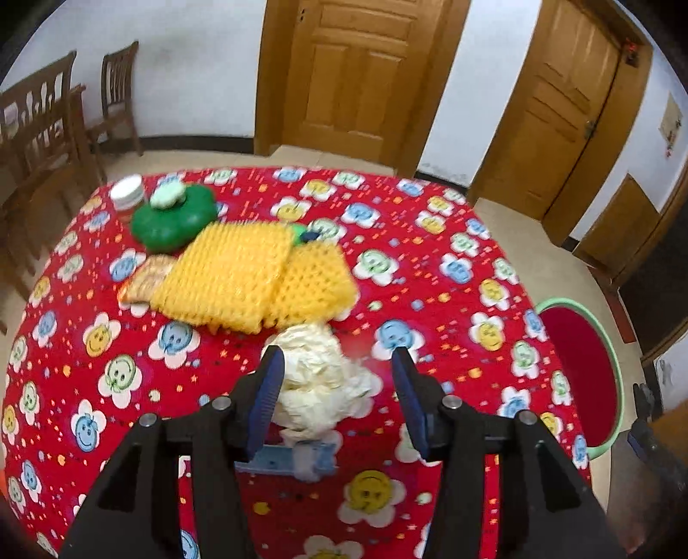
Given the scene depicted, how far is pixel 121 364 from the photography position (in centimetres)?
13.1

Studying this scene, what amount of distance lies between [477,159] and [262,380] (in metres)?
1.601

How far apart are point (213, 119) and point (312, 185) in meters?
1.519

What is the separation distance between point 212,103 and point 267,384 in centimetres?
171.6

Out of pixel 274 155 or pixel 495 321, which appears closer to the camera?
pixel 495 321

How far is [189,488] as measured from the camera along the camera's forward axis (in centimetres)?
9.8

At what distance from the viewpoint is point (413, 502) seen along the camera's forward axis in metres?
0.112

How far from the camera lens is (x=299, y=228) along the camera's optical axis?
21.7cm

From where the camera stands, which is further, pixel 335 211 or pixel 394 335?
pixel 335 211

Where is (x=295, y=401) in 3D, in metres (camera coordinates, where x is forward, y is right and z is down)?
(0.114, -0.021, 0.054)

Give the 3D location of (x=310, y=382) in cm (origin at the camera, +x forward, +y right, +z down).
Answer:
(12.2, -1.5, 4.7)

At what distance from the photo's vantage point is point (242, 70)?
3.316ft

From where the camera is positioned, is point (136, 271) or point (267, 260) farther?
point (136, 271)

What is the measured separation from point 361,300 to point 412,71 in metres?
1.534

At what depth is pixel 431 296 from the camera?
217mm

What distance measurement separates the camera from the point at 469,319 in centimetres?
20.7

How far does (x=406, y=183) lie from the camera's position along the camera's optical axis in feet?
1.115
